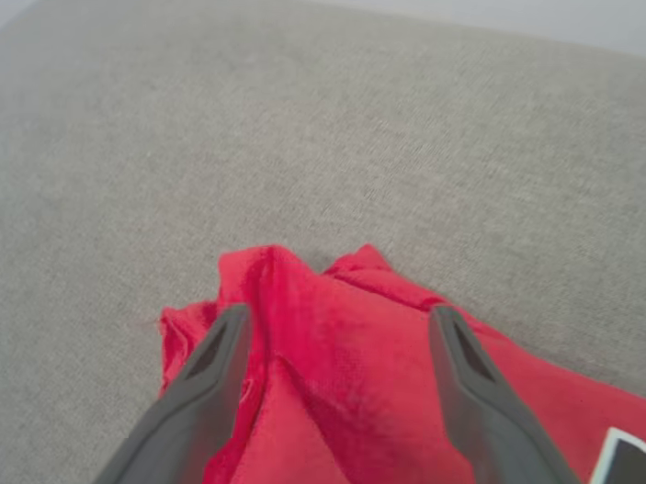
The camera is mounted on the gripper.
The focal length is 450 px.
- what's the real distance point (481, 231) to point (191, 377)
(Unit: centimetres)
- About 16.5 centimetres
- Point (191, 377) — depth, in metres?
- About 0.084 metres
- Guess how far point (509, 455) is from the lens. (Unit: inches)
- About 2.7 inches
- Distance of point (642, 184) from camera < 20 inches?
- Yes
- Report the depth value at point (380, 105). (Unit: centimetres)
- About 27.9 centimetres
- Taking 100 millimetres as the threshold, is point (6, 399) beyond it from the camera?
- Yes
